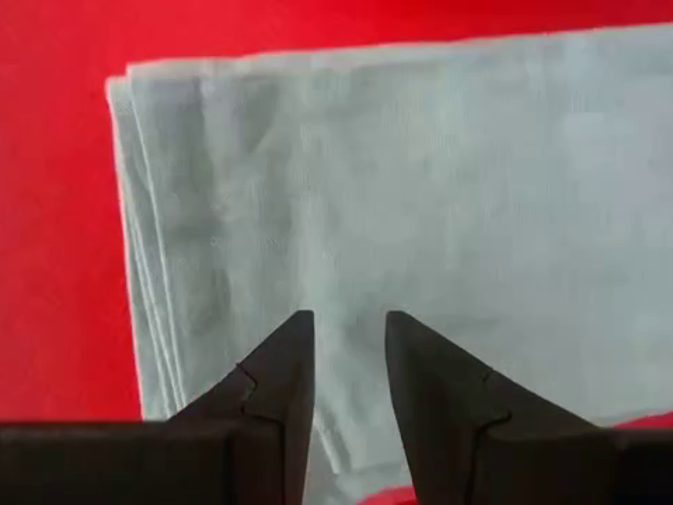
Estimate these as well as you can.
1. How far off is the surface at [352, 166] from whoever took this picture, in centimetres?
12.3 cm, roughly.
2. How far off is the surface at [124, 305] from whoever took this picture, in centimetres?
12.1 cm, roughly.
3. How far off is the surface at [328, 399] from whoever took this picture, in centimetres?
12.2 cm, roughly.
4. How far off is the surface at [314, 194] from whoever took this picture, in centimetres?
12.0 cm, roughly.
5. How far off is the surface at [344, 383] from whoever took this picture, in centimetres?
12.3 cm, roughly.
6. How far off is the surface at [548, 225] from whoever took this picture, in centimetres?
13.4 cm, roughly.
